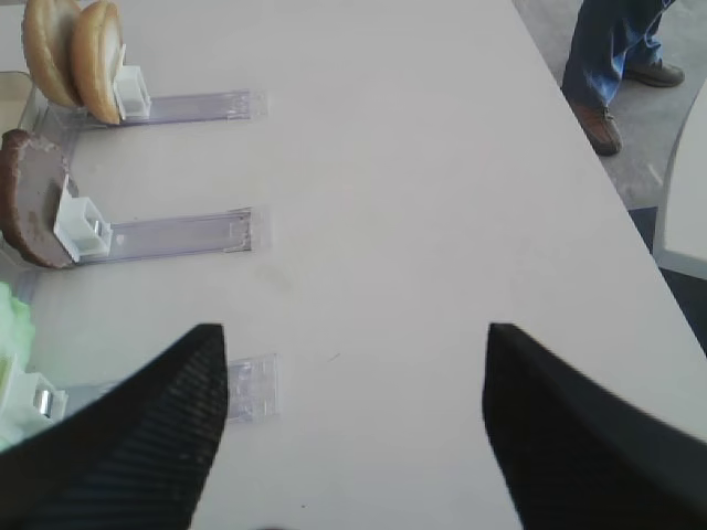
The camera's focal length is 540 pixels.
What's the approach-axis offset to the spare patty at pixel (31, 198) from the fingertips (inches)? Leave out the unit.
8.5
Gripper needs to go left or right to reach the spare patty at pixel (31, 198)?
left
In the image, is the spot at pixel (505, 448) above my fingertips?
no
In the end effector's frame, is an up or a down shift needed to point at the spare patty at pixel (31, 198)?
down
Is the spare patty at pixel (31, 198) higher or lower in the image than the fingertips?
higher
